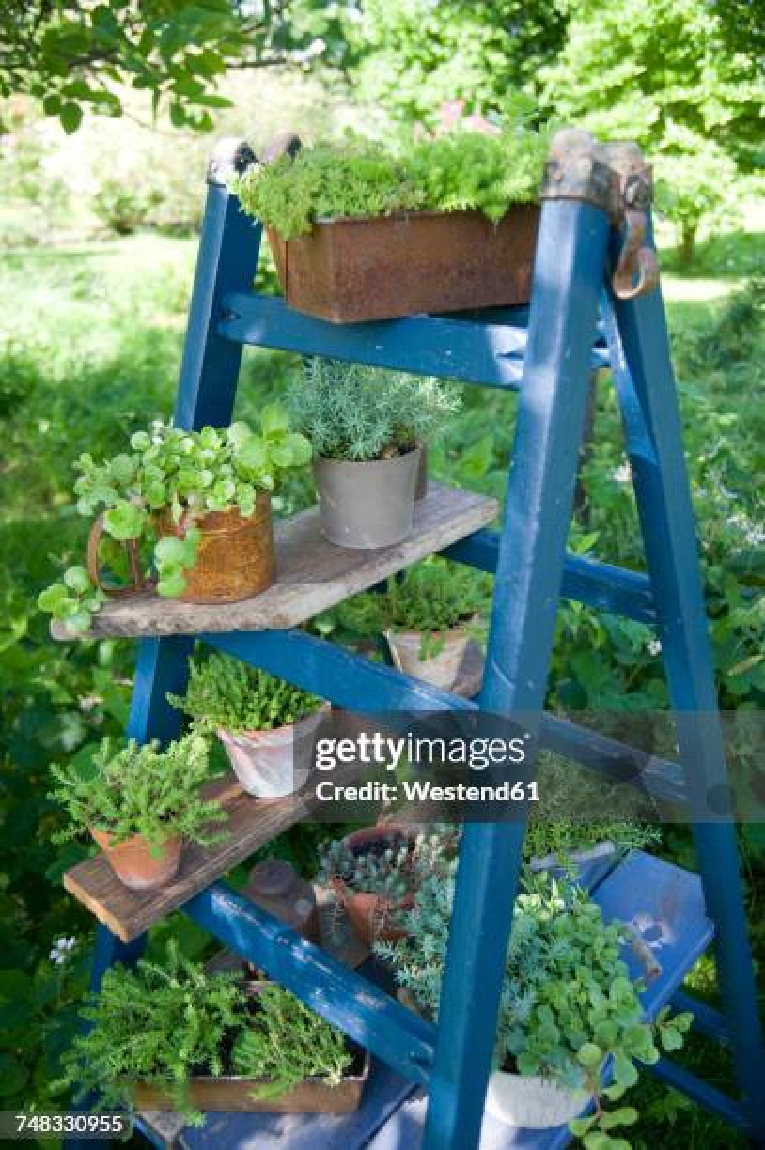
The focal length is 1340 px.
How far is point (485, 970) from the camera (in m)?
1.117
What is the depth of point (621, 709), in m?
1.957
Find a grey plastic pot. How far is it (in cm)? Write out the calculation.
Pixel: (367, 498)
Edges: (320, 513), (416, 483)
Size in the image = √((416 − 320)² + (513 − 483)²) = 101 px
True size ≈ 9.7 cm
Depth = focal length × true size ÷ size in the image = 1340 × 9.7 ÷ 101 = 128.7 cm
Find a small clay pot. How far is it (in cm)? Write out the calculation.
Pixel: (374, 906)
Edges: (371, 946), (378, 825)
Size in the image = √((378 − 371)² + (946 − 825)²) = 121 px
True size ≈ 13.3 cm
Depth = focal length × true size ÷ size in the image = 1340 × 13.3 ÷ 121 = 147.3 cm
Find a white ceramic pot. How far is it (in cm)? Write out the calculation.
Pixel: (273, 756)
Edges: (235, 773), (327, 709)
Size in the image = √((327 − 235)² + (773 − 709)²) = 112 px
True size ≈ 11.9 cm
Depth = focal length × true size ÷ size in the image = 1340 × 11.9 ÷ 112 = 142.4 cm
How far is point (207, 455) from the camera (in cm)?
120.9
